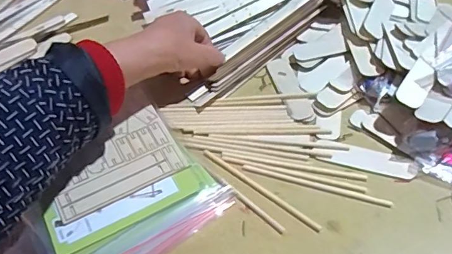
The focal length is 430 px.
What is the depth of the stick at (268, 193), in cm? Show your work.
Edge pixels: (202, 151), (321, 230)
Real span: about 14.4 cm
Apparent span = sqrt((321 - 202)^2 + (230 - 151)^2) = 143 px
Depth = focal length * real span / apparent span = 430 * 14.4 / 143 = 43.3 cm
